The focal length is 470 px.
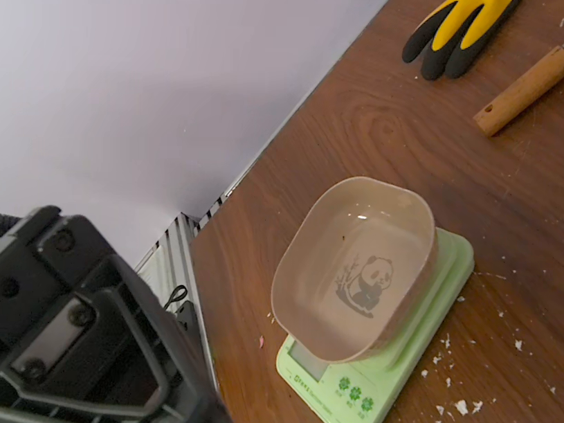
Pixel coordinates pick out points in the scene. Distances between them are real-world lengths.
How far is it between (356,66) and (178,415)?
585 mm

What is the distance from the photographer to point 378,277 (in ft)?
1.332

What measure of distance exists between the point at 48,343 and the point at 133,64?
1.892 feet

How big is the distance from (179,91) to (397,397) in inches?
19.90

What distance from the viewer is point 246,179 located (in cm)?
70.4

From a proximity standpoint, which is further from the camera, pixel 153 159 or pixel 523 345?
pixel 153 159

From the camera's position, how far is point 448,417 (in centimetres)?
34.9

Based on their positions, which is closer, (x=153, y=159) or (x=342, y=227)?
(x=342, y=227)

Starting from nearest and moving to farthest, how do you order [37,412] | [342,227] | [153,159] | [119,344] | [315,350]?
[37,412] → [119,344] → [315,350] → [342,227] → [153,159]

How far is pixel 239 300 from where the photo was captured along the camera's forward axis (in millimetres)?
582

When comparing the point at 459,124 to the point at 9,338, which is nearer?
the point at 9,338

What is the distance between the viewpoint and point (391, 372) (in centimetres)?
37.4

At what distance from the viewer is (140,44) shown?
645 mm

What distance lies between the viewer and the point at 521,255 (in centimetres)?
37.2

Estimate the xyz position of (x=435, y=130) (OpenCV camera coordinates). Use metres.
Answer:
(0.147, -0.072, 0.490)

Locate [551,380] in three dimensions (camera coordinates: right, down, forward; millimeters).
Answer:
(170, 103, 319)

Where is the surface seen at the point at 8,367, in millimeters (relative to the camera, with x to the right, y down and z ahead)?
(-89, 48, 138)

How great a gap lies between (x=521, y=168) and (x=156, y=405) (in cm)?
37.4

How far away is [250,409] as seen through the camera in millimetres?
483

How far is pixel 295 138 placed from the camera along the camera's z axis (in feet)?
2.180

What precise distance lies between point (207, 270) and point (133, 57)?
30.1cm

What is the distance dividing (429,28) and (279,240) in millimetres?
268

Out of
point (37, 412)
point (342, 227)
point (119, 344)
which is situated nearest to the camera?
point (37, 412)
